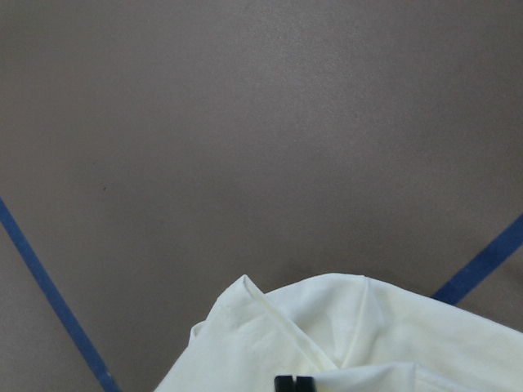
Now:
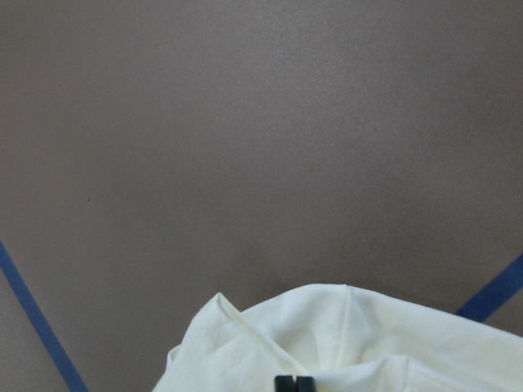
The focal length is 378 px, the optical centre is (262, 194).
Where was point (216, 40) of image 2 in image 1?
[223, 39]
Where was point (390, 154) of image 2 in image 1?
[385, 144]
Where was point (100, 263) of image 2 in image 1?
[115, 247]
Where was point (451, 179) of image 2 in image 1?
[440, 165]
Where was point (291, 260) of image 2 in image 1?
[295, 241]
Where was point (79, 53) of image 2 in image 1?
[93, 51]
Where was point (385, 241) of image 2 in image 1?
[381, 222]
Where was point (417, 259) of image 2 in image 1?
[409, 238]
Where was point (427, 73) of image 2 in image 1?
[419, 70]
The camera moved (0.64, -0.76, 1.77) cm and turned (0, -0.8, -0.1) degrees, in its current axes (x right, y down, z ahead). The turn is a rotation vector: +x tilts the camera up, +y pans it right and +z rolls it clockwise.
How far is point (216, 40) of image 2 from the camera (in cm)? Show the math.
Match in image 1: (223, 39)
Lens distortion: small
With the camera's turn undone = (223, 39) rotated by (0, 0.8, 0.1) degrees = (229, 39)
Parallax in x = 229 − 216 = 13 px
Pixels from centre = 229 − 262 = -33 px
Depth = (focal length × move right − pixels from centre × move ahead) / parallax = (378 × 0.64 − (-33) × 1.77) / 13 = (241.92 − (-58.41)) / 13 = 300.33 / 13 = 23.1 cm
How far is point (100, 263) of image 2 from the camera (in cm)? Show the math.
Match in image 1: (115, 247)
Lens distortion: small
With the camera's turn undone = (115, 247) rotated by (0, 0.8, 0.1) degrees = (121, 246)
Parallax in x = 121 − 100 = 21 px
Pixels from centre = 121 − 262 = -141 px
Depth = (focal length × move right − pixels from centre × move ahead) / parallax = (378 × 0.64 − (-141) × 1.77) / 21 = (241.92 − (-249.57)) / 21 = 491.49 / 21 = 23.4 cm
